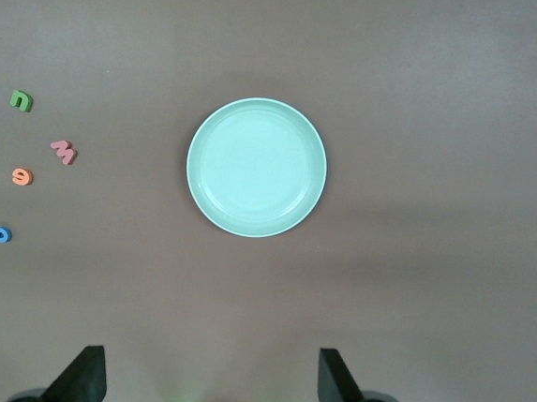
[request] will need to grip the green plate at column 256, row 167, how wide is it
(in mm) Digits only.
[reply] 199
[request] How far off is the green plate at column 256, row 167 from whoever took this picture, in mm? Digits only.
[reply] 534
